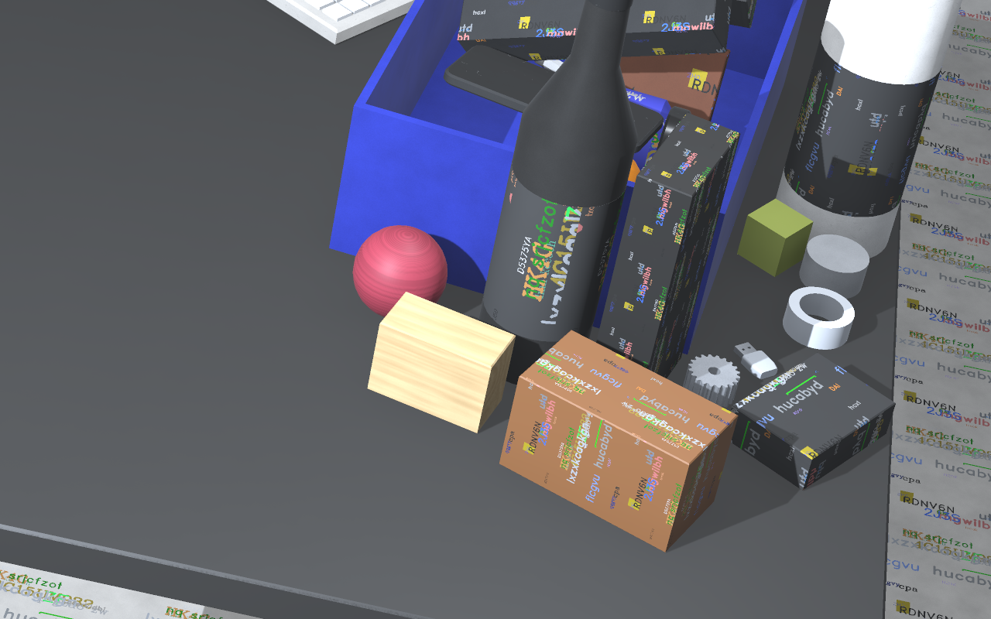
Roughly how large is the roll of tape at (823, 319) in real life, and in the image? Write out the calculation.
Real size ~ 4.6 cm
Opposite edges: (786, 308), (850, 327)
Apparent size = sqrt((850 - 786)**2 + (327 - 308)**2) = 67 px
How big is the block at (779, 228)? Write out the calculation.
Real size ~ 4.8 cm
Opposite edges: (757, 265), (792, 208)
Apparent size = sqrt((792 - 757)**2 + (265 - 208)**2) = 67 px
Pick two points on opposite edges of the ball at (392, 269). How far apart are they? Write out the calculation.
Real size ~ 6.2 cm
Opposite edges: (354, 280), (443, 256)
Apparent size = sqrt((443 - 354)**2 + (280 - 256)**2) = 92 px
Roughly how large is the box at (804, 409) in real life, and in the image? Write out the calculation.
Real size ~ 7.4 cm
Opposite edges: (781, 375), (841, 464)
Apparent size = sqrt((841 - 781)**2 + (464 - 375)**2) = 107 px
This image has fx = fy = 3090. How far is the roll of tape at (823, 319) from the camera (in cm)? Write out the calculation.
Distance from the camera = focal length * real size / apparent size = 3090 * 4.6 / 67 = 212.1 cm
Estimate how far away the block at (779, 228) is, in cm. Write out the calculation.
Distance from the camera = focal length * real size / apparent size = 3090 * 4.8 / 67 = 221.4 cm
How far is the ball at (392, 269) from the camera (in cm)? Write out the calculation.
Distance from the camera = focal length * real size / apparent size = 3090 * 6.2 / 92 = 208.2 cm
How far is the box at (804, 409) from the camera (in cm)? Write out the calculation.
Distance from the camera = focal length * real size / apparent size = 3090 * 7.4 / 107 = 213.7 cm
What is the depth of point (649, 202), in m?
1.955
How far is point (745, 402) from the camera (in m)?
2.046
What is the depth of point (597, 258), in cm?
201.4
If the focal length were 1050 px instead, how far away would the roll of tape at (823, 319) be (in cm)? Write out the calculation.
Distance from the camera = focal length * real size / apparent size = 1050 * 4.6 / 67 = 72.1 cm
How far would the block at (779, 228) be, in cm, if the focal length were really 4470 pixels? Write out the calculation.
Distance from the camera = focal length * real size / apparent size = 4470 * 4.8 / 67 = 320.2 cm
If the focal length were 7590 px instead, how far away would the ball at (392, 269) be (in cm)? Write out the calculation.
Distance from the camera = focal length * real size / apparent size = 7590 * 6.2 / 92 = 511.5 cm
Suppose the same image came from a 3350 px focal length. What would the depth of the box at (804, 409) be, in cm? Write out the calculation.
Distance from the camera = focal length * real size / apparent size = 3350 * 7.4 / 107 = 231.7 cm
